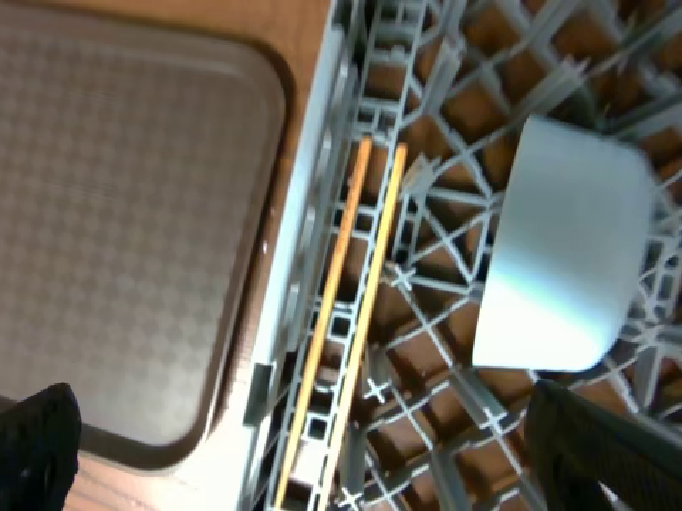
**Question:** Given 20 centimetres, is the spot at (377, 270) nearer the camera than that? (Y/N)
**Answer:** N.

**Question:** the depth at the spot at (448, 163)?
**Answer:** It's roughly 28.3 centimetres from the lens.

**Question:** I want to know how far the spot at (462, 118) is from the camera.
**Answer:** About 29.6 centimetres from the camera.

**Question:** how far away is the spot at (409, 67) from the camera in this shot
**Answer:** 28.9 centimetres or so.

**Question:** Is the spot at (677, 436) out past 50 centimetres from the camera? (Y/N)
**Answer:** N.

